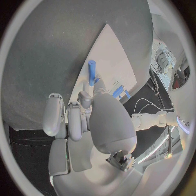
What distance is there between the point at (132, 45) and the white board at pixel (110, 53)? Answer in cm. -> around 8.0 cm
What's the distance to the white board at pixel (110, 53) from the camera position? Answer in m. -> around 0.105 m
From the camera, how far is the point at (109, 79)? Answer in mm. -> around 166 mm
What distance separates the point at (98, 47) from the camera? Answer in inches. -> around 3.4 in
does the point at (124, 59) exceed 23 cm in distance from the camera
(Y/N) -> N
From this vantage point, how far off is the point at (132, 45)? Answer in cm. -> around 10.8 cm
